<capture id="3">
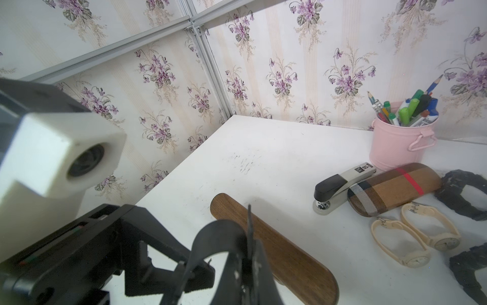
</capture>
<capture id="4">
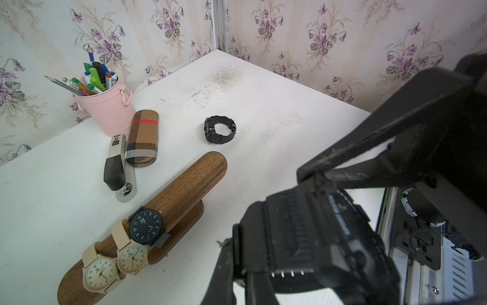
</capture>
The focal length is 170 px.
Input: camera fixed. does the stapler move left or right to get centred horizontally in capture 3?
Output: left
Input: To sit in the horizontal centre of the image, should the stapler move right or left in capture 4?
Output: right
